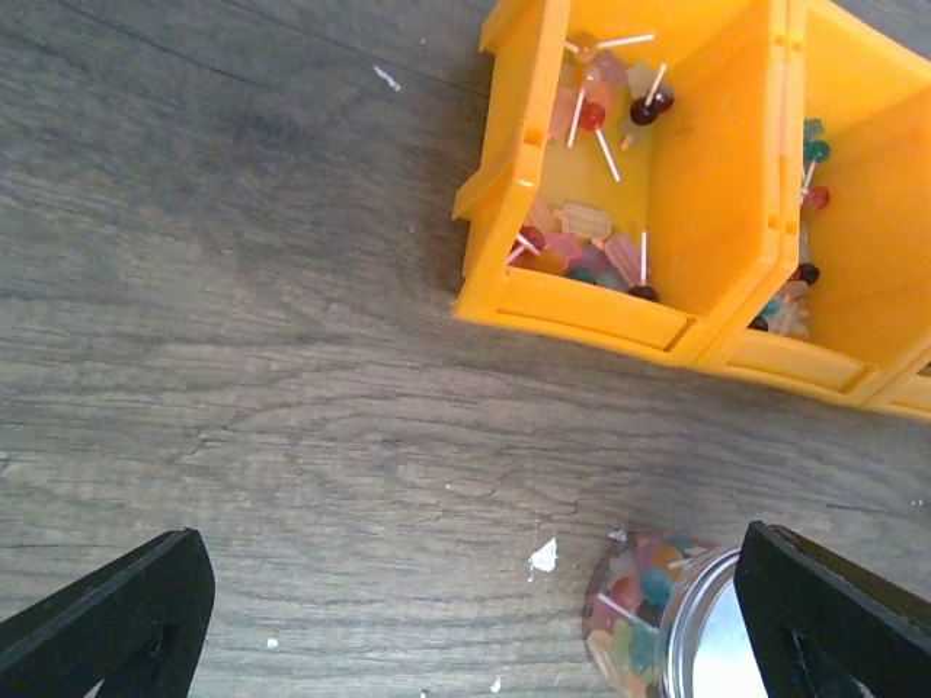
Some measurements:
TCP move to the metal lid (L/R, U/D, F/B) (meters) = 0.09 right / 0.12 down / 0.07 forward
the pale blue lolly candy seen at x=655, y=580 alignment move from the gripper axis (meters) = 0.08 right / 0.12 down
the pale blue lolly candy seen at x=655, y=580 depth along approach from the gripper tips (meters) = 0.11
